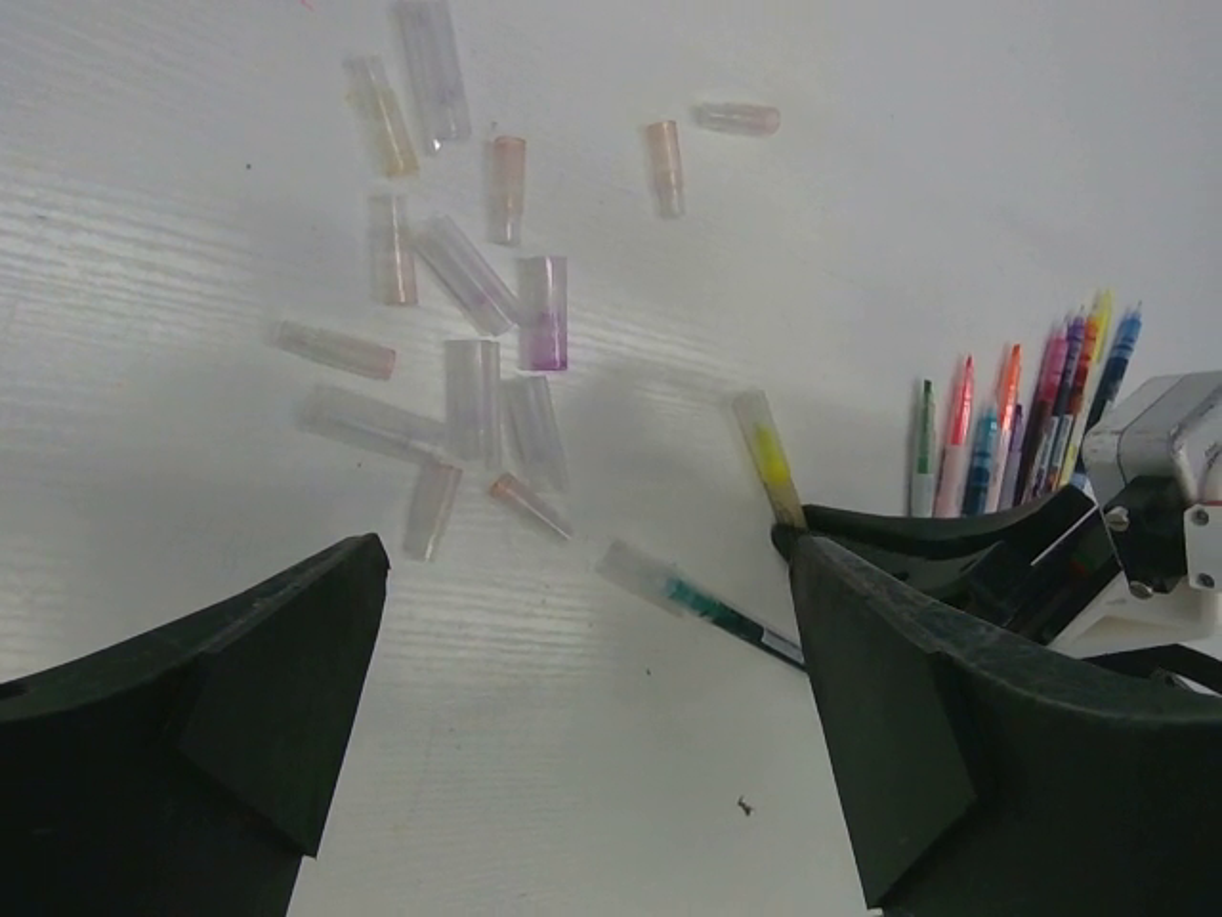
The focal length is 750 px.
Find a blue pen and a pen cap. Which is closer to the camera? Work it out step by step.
Blue pen: at (986, 428), depth ≈ 38.3 cm
Pen cap: at (541, 276), depth ≈ 25.7 cm
Comparison: 25.7 < 38.3
Answer: pen cap
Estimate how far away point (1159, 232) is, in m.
0.446
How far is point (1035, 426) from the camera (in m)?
0.405
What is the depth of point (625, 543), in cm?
28.8
